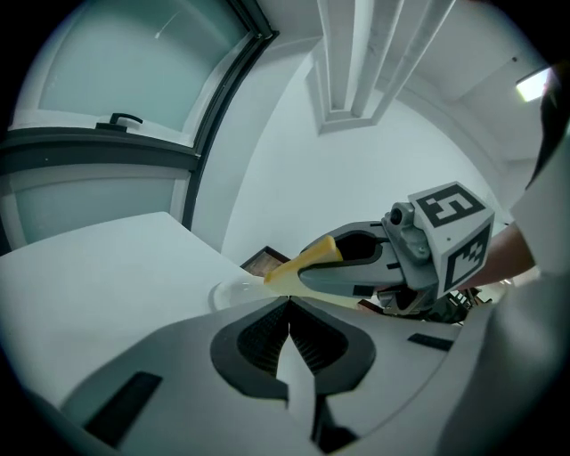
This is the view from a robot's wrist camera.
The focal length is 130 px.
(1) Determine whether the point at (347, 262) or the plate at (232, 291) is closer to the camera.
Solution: the point at (347, 262)
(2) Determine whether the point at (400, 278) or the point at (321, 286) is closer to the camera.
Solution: the point at (400, 278)
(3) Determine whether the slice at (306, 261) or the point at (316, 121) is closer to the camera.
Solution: the slice at (306, 261)
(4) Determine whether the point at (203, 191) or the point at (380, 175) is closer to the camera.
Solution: the point at (203, 191)
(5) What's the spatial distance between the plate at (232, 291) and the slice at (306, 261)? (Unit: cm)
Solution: 16.7 centimetres
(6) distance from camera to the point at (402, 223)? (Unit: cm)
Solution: 10.8 centimetres
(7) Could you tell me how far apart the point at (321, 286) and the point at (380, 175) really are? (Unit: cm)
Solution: 160.2 centimetres
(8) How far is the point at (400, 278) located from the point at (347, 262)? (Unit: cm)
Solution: 4.9 centimetres
